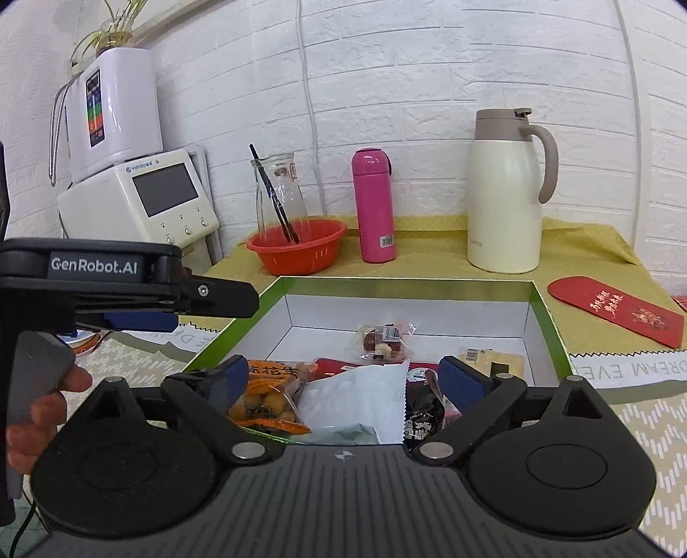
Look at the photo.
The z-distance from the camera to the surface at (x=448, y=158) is 539 mm.
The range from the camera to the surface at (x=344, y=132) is 579 mm.
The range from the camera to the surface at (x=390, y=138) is 558 mm.
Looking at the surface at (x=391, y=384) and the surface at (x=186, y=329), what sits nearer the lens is the surface at (x=391, y=384).
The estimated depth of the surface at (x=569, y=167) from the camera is 462 mm.
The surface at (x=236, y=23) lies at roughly 525 mm from the camera.
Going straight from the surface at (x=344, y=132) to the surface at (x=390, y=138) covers 91 mm.
